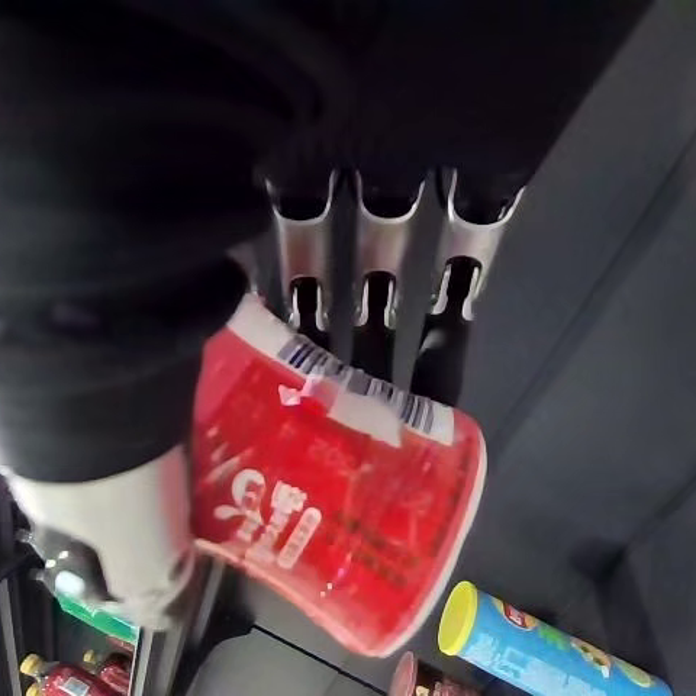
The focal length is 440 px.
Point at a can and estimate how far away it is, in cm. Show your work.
Position in the image: (338, 479)
Endpoints: (262, 580), (374, 379)
Apparent size = √((374 - 262)² + (580 - 379)²) = 230 px
Actual size ≈ 5.2 cm
Distance from the camera = focal length · actual size / apparent size = 440 · 5.2 / 230 = 9.9 cm
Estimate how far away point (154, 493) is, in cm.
7.1
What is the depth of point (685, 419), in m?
0.432
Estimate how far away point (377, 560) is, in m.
0.092
